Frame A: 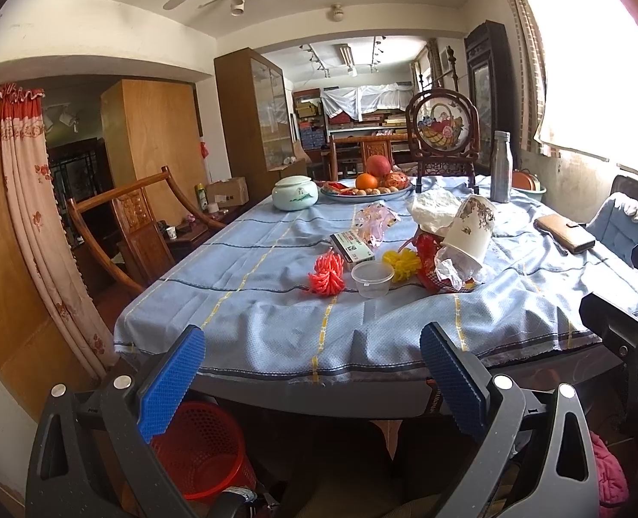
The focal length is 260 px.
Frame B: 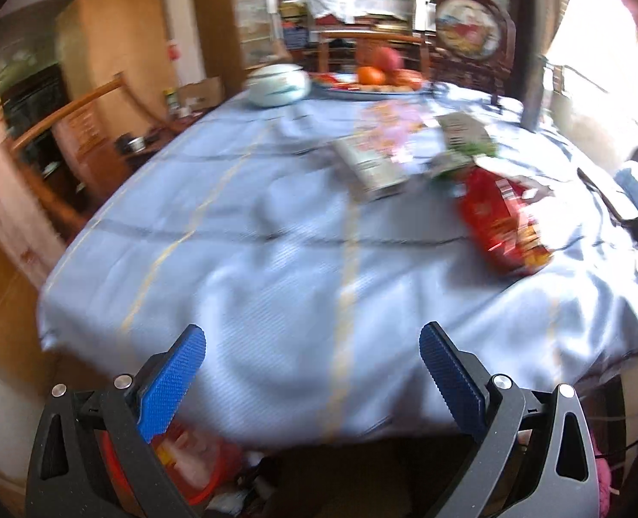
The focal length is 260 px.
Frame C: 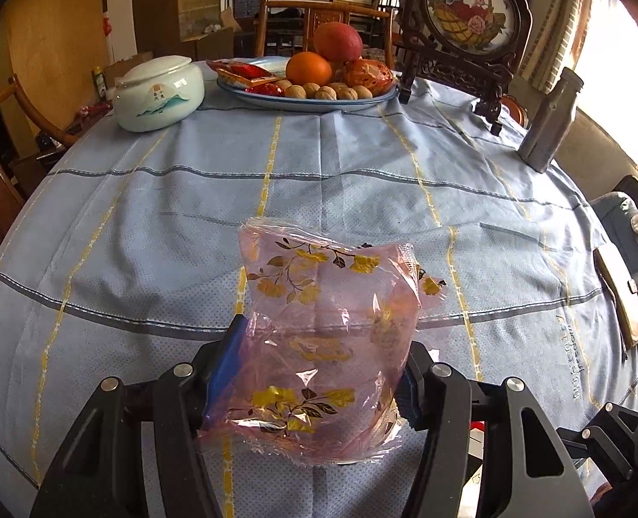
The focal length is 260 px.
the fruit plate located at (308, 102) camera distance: 29.7 cm
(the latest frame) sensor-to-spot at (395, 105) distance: 36.6 cm
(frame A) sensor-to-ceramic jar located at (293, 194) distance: 73.0 cm
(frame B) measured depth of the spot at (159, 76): 159.3 cm
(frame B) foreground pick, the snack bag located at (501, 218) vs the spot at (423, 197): the snack bag located at (501, 218)
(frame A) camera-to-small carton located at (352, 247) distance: 43.8 cm
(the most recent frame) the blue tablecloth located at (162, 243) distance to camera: 17.3 cm
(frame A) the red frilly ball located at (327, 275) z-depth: 34.7 cm
